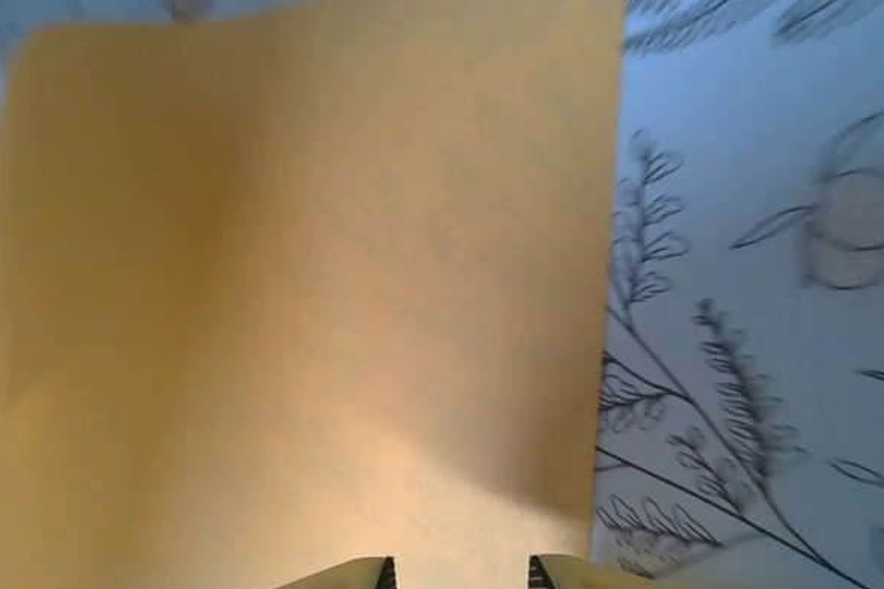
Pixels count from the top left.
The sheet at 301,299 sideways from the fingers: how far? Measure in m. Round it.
I need to move sideways to line up with the sheet at 301,299, and the move is 0.03 meters to the left.
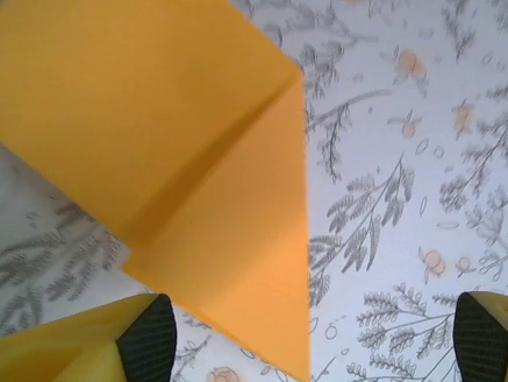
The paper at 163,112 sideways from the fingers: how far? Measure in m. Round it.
I need to move sideways to line up with the paper at 163,112, and the move is 0.06 meters to the left.
